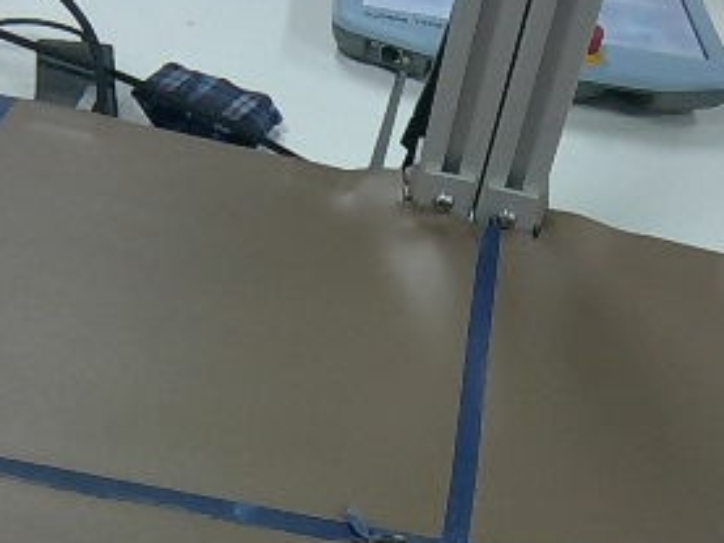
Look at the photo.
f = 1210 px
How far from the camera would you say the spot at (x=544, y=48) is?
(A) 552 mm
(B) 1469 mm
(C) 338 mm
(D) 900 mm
(A)
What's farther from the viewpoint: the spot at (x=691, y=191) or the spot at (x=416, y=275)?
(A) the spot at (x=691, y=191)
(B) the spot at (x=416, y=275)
(A)
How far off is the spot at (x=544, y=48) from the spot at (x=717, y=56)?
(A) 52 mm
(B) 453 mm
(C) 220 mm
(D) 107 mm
(B)
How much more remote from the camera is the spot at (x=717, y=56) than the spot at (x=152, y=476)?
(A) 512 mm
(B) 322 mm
(A)
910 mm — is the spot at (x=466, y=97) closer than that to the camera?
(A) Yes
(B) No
(A)
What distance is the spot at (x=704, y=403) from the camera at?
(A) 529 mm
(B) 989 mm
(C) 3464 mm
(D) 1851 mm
(A)
